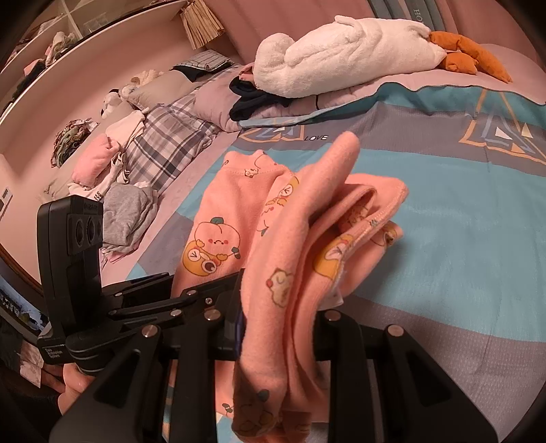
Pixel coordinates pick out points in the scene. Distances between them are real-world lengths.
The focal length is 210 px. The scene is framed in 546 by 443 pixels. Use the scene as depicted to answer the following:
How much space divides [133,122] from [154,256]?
66.3 centimetres

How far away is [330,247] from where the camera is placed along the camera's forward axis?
0.307 ft

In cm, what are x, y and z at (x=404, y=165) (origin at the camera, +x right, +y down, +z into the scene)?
(19.6, -8.8, 26.3)

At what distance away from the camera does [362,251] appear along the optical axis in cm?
11.2

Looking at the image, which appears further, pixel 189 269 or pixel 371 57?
pixel 371 57

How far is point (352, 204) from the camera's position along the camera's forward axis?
0.334 feet

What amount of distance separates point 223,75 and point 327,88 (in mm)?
832

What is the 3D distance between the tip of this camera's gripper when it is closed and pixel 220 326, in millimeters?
57

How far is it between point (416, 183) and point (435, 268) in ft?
0.418

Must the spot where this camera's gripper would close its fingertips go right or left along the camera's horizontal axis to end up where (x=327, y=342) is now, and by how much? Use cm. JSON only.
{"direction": "right", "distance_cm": 2.0}

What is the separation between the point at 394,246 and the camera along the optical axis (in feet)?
0.654

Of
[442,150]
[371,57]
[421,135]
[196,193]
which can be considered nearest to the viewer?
[442,150]

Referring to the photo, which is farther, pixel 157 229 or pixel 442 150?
pixel 157 229

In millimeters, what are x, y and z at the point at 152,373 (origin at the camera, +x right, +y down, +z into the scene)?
(-40, 50, 47)

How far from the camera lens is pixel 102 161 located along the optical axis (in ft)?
1.853

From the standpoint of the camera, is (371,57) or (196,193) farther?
(196,193)

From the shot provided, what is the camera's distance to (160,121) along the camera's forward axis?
722 millimetres

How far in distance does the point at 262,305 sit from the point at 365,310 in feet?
0.466

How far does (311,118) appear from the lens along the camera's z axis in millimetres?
517

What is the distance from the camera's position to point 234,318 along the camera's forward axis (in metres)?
0.079

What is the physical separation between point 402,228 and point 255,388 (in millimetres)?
219

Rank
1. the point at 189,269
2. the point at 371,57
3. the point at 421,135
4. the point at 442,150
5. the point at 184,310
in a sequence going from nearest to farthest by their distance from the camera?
the point at 184,310, the point at 189,269, the point at 442,150, the point at 421,135, the point at 371,57

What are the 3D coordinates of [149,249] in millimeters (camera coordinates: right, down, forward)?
(-304, 64, 447)

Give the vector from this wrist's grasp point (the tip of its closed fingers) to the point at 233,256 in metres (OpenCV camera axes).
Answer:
(-0.032, -0.011, 0.031)

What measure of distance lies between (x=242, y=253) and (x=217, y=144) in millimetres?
706

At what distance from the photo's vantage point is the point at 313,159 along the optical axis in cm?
36.5

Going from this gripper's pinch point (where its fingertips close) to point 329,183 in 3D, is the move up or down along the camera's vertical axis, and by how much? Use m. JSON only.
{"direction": "up", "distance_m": 0.054}
